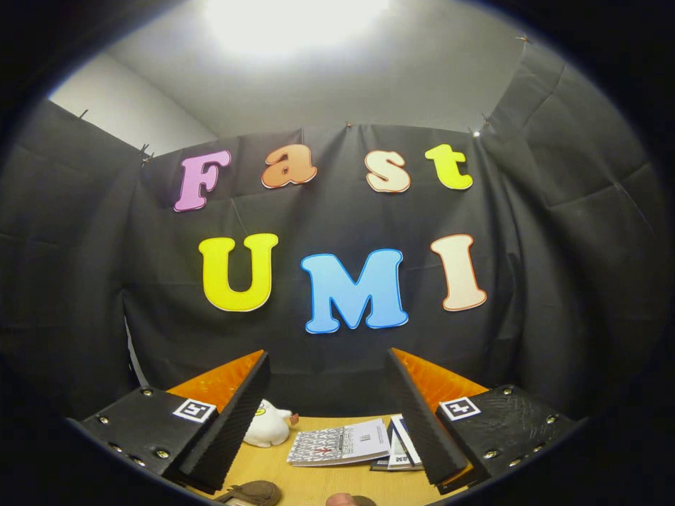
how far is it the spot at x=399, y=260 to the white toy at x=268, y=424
72.4 cm.
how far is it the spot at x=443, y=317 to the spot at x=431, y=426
78.5 cm.
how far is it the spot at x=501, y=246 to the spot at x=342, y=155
81.0 cm.
